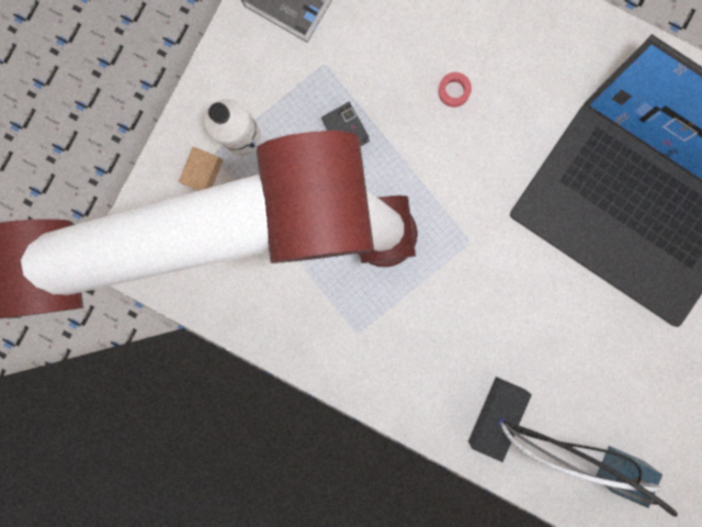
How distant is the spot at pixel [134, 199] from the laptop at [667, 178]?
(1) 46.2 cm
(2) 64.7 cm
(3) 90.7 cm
3
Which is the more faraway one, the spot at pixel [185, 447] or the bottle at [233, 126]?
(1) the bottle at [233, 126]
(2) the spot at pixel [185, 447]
2
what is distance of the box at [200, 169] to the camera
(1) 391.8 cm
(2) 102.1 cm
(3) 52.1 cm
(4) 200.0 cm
2
